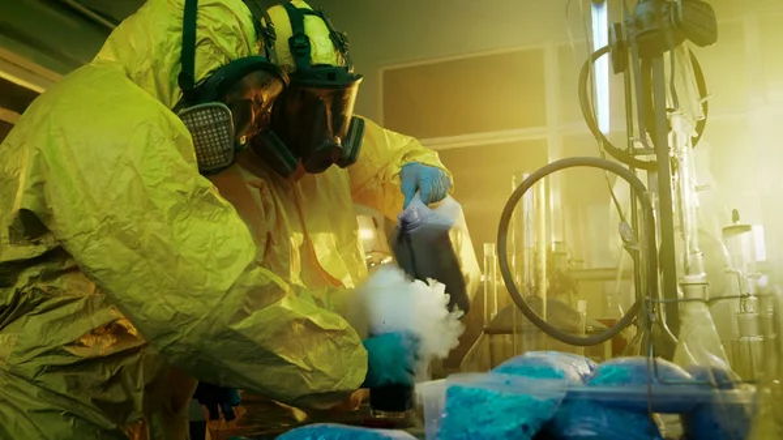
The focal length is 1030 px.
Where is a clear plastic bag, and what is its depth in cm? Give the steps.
Pixel: (439, 248)
Endpoints: (410, 204), (471, 300)
Apparent size = √((471 − 410)² + (300 − 204)²) = 114 px
Actual size ≈ 23.1 cm
Distance = focal length × actual size ÷ apparent size = 1030 × 23.1 ÷ 114 = 208.7 cm
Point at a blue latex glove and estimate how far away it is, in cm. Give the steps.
Pixel: (390, 359)
Endpoints: (368, 387), (410, 336)
Apparent size = √((410 − 368)² + (387 − 336)²) = 66 px
Actual size ≈ 12.0 cm
Distance = focal length × actual size ÷ apparent size = 1030 × 12.0 ÷ 66 = 187.3 cm
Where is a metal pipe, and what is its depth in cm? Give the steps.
Pixel: (664, 197)
Endpoints: (657, 56), (667, 357)
Apparent size = √((667 − 657)² + (357 − 56)²) = 301 px
Actual size ≈ 48.8 cm
Distance = focal length × actual size ÷ apparent size = 1030 × 48.8 ÷ 301 = 167.0 cm
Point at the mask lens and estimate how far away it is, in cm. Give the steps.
Pixel: (253, 102)
Endpoints: (238, 139), (266, 72)
Apparent size = √((266 − 238)² + (139 − 72)²) = 73 px
Actual size ≈ 13.7 cm
Distance = focal length × actual size ÷ apparent size = 1030 × 13.7 ÷ 73 = 193.3 cm
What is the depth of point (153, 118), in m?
1.75
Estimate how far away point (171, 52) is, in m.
1.88
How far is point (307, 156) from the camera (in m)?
2.18
